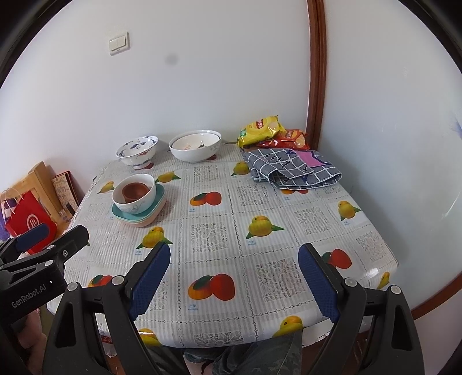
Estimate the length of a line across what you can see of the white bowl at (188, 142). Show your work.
Actual size: about 17.3 cm
Edge pixels: (171, 151), (221, 141)
Size in the image = sqrt((221 - 171)^2 + (151 - 141)^2) = 51 px
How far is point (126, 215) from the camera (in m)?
0.38
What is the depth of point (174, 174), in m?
0.55
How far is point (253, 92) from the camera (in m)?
0.64
